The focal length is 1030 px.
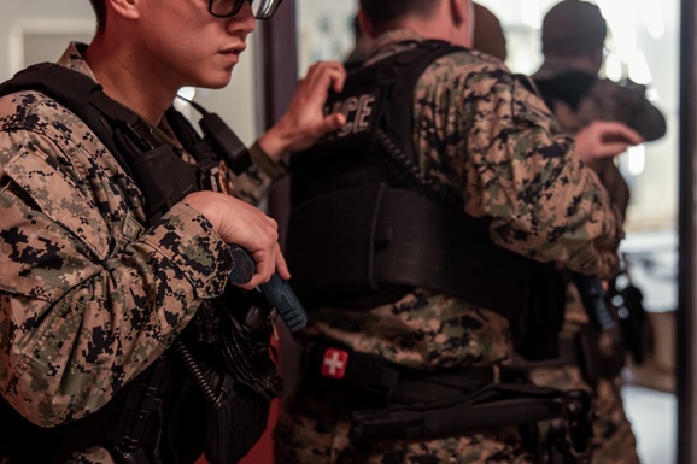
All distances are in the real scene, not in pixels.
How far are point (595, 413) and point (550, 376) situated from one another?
13 cm

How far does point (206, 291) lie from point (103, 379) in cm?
14

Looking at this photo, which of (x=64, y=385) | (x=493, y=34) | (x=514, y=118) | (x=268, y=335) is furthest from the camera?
(x=493, y=34)

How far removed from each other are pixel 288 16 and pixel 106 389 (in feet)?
4.29

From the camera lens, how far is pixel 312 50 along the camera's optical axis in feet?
15.3

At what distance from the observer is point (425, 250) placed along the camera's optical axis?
1.74 m

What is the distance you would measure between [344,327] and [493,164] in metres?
0.40

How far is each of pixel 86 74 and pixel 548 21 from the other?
4.69 ft

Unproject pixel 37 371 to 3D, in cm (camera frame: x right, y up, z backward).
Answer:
(-32, -14, -110)

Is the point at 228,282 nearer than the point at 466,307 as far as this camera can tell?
Yes

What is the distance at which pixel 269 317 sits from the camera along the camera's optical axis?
1390 mm

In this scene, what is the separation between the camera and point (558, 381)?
7.56 feet

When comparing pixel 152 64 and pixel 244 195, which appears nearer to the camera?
pixel 152 64

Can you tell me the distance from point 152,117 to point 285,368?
113cm

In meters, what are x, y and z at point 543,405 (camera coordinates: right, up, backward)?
(0.34, -0.30, -1.79)

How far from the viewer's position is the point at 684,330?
2564 millimetres

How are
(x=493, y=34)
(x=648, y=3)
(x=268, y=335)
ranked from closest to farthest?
(x=268, y=335) → (x=493, y=34) → (x=648, y=3)

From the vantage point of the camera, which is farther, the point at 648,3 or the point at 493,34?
the point at 648,3

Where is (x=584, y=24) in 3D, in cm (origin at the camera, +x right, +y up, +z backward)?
(56, 50, -242)

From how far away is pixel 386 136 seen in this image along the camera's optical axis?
1.75 meters

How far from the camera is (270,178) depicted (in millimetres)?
1809

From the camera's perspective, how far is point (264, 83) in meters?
2.32

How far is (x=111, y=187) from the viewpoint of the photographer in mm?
1215
